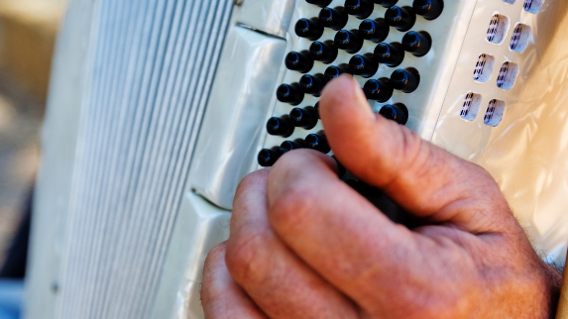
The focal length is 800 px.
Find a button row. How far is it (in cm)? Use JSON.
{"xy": [357, 43], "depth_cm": 29.3}
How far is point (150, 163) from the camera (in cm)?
39.1
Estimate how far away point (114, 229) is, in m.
0.418
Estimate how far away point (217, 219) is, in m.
0.345
